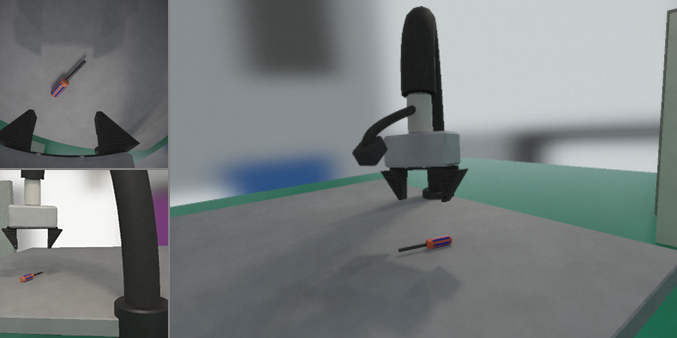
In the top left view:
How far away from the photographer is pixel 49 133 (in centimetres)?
28.5

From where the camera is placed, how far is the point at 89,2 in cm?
11.6

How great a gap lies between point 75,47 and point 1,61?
0.156 metres

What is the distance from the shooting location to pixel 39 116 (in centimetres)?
23.9

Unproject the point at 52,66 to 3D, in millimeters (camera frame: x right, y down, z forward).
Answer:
(-55, -30, 170)

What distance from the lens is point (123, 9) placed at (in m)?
0.121

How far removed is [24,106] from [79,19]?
23.0cm

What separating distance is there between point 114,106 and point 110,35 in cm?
15.7

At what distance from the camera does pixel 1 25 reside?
4.61 inches

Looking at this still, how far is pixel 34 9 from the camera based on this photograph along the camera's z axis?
0.114m

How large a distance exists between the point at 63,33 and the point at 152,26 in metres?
0.159

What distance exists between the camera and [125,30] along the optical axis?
0.140 metres

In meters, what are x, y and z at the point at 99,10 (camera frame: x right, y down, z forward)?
(0.026, -0.110, 0.124)

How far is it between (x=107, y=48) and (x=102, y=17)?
0.168 ft

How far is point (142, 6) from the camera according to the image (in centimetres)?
11.5

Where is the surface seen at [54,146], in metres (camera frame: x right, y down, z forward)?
(-0.574, 1.264, 1.706)

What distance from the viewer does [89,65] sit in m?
0.171
